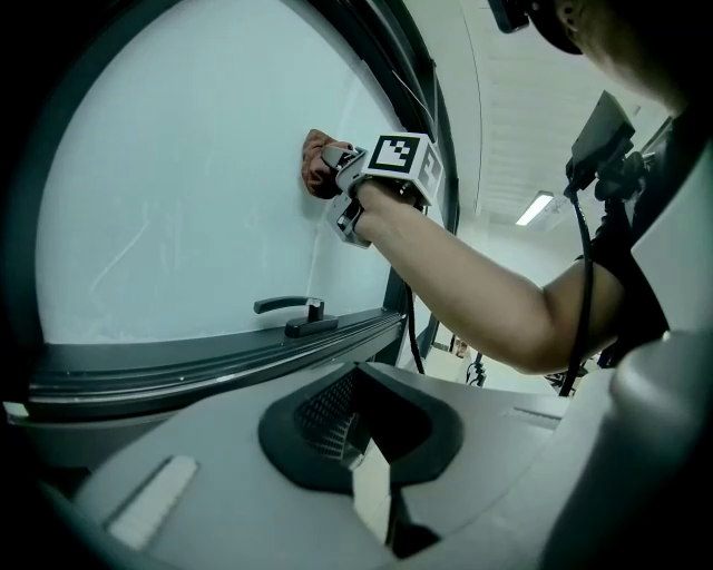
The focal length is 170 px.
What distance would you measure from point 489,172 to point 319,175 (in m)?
2.862

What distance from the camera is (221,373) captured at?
141 mm

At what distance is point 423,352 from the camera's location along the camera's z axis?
7.796 ft

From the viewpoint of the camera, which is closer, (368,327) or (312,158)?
(312,158)

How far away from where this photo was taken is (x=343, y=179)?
0.196m

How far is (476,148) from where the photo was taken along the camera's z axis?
1369 mm

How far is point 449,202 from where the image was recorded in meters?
2.054

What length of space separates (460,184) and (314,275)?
2932mm

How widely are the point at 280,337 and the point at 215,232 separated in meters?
0.178

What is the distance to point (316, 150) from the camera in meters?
0.245

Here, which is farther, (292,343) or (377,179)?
(292,343)

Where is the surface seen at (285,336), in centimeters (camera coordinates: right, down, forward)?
(-11.5, 8.8, 25.3)

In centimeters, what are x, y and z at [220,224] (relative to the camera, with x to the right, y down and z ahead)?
(-17.5, -7.4, 17.4)

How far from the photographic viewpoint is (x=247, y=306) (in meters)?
0.227

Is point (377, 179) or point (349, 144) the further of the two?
point (349, 144)

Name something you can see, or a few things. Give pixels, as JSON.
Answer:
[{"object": "dark window handle", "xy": [294, 303]}]

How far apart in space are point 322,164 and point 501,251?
3936 millimetres

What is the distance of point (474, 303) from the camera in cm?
14.5
